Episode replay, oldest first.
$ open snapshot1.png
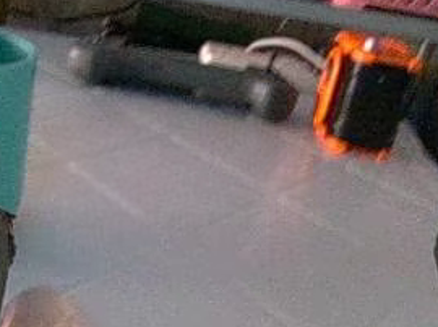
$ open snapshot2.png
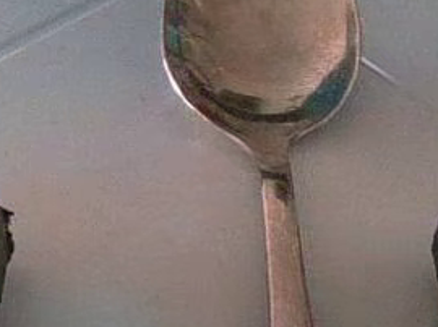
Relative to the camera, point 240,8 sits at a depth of 0.129 m.
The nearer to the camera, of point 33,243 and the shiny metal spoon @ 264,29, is point 33,243.
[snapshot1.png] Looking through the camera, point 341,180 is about 0.504 m away.
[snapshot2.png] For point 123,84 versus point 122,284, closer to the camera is point 122,284.
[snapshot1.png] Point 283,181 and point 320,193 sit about 0.028 m from each other.
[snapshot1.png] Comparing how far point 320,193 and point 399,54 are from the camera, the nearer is point 320,193.
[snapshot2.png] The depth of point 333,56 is 0.129 m.
